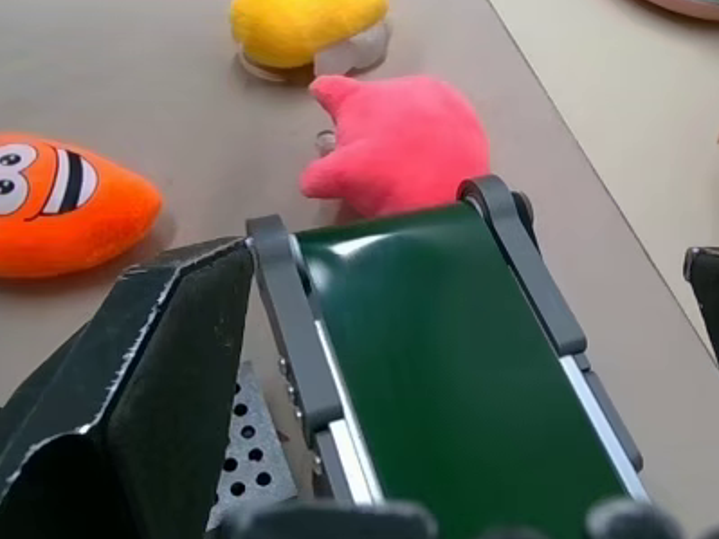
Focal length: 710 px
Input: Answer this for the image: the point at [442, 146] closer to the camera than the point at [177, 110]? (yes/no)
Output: yes
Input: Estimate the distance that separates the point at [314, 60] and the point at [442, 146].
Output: about 11.3 centimetres
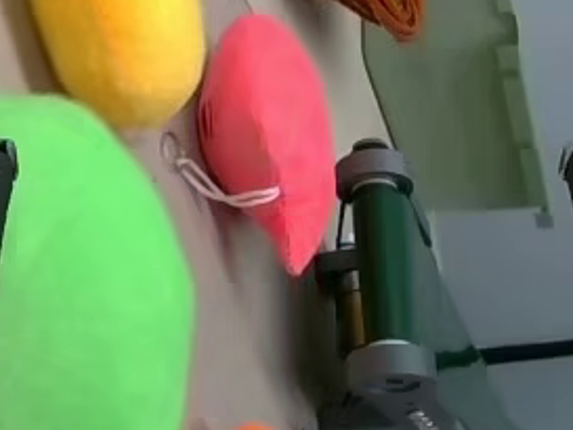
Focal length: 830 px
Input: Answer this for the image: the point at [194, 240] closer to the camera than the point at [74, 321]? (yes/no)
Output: no
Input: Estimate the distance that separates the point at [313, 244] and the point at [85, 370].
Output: about 19.0 centimetres
